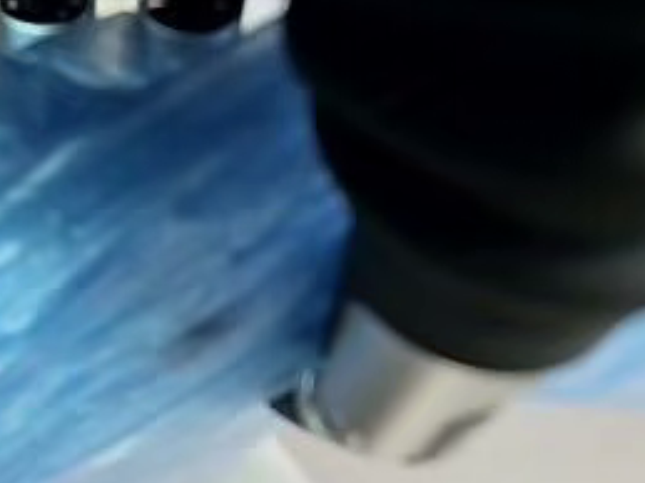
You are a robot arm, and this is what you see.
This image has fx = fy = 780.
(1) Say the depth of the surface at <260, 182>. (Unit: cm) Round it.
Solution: 11 cm
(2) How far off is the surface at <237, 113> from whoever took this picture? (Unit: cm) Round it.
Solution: 11 cm
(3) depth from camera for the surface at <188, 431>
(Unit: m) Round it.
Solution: 0.11 m
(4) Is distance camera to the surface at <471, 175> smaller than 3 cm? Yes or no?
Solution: no
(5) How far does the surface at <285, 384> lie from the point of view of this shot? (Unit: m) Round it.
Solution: 0.11 m
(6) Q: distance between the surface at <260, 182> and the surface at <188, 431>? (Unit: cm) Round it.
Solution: 4 cm
